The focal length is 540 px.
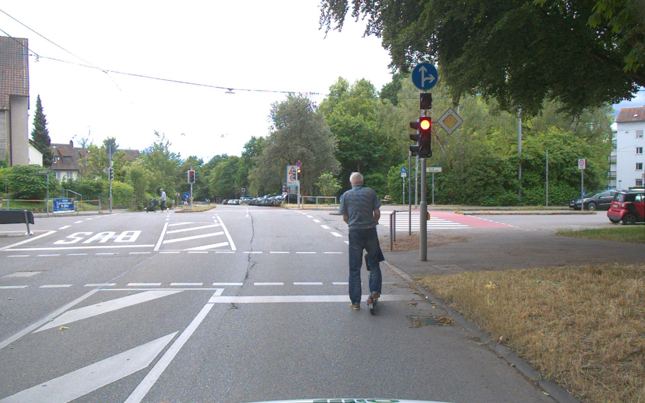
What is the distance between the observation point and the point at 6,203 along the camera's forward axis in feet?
112

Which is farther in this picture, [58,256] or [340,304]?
[58,256]

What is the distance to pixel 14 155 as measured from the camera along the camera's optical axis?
44083 millimetres

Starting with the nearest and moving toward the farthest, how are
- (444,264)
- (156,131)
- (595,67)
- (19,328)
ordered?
(19,328) < (444,264) < (595,67) < (156,131)

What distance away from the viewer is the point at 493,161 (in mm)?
42406

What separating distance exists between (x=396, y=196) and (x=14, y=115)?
32.4 meters

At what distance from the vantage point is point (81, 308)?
23.8 ft

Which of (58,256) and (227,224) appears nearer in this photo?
(58,256)

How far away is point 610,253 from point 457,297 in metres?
6.92

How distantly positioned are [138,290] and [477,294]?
205 inches

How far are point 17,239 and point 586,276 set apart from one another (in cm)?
1706

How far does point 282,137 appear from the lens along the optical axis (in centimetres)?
5269

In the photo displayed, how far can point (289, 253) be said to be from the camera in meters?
14.0

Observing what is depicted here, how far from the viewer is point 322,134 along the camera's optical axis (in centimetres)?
5303

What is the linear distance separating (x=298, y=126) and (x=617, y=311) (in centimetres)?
4638

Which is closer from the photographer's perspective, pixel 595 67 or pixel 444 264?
pixel 444 264

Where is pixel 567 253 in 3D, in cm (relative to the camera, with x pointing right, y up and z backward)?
(558, -123, -1263)

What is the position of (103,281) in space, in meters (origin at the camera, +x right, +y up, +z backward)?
(-3.92, -1.39, -9.49)

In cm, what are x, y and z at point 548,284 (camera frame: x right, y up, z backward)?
(298, -112, -733)

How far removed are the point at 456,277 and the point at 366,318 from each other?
81.4 inches

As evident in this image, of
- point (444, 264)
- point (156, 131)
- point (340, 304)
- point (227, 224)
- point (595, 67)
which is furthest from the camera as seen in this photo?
point (156, 131)

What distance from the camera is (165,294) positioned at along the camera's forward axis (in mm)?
8321

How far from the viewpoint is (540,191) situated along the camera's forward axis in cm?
4310
